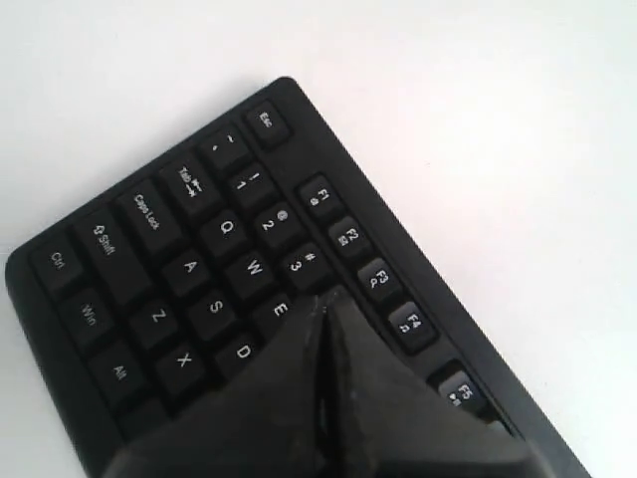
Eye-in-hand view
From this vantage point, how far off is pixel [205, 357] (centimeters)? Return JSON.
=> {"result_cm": 17.7}
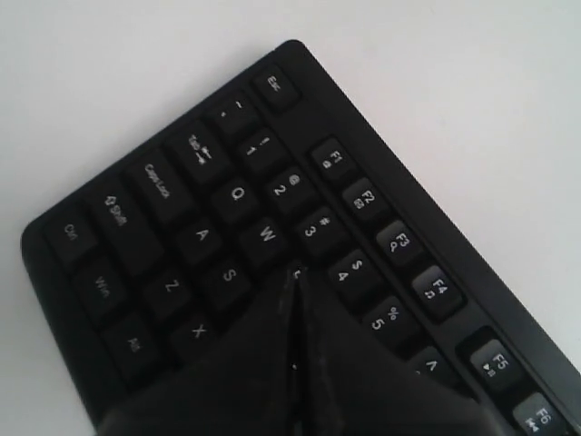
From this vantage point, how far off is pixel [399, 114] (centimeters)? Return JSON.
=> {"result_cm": 18.9}
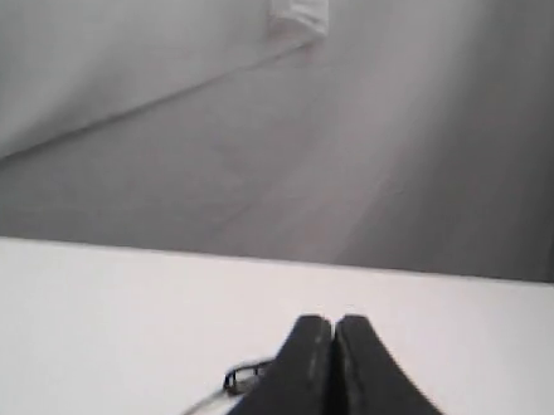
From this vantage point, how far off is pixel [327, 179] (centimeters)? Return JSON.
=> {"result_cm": 116.7}
